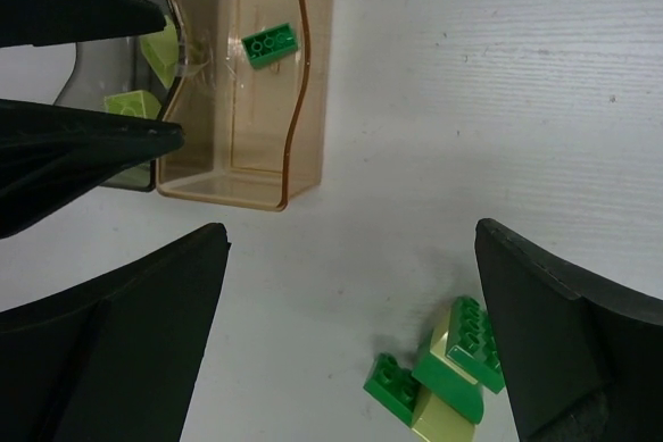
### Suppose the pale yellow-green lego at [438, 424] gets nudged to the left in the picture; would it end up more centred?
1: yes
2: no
1

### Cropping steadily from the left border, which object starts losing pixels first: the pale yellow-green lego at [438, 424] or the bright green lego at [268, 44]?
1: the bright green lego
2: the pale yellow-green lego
1

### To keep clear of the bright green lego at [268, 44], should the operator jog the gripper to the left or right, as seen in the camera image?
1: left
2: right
2

